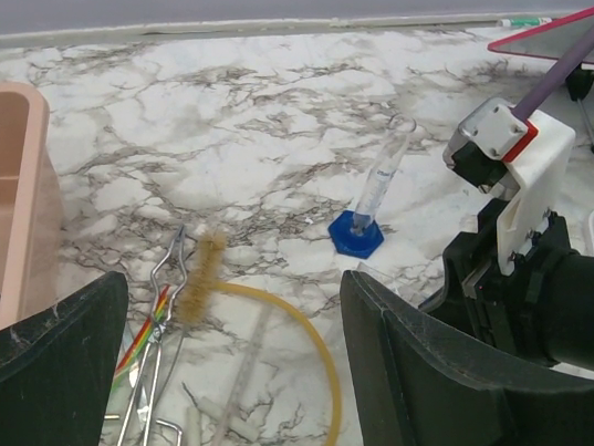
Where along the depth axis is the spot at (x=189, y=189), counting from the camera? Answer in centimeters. 50.9
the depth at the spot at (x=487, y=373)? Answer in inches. 2.9
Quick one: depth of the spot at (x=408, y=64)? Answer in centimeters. 65.8
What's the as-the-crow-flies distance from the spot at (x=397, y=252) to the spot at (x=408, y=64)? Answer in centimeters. 29.6
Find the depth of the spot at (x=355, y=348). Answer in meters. 0.132
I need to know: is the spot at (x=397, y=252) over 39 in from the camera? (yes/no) no
